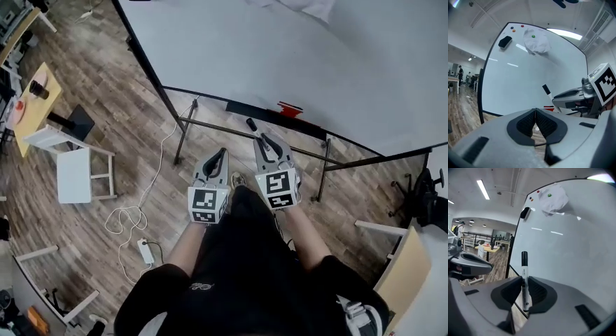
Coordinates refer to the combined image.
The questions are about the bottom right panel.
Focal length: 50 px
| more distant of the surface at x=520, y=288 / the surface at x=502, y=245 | The surface at x=502, y=245 |
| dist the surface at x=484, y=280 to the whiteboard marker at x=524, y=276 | 1492 mm |
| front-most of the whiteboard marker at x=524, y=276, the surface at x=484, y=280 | The whiteboard marker at x=524, y=276 |
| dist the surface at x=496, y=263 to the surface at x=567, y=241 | 2310 mm |
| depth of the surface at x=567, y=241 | 203 mm |
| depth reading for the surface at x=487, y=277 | 931 mm |
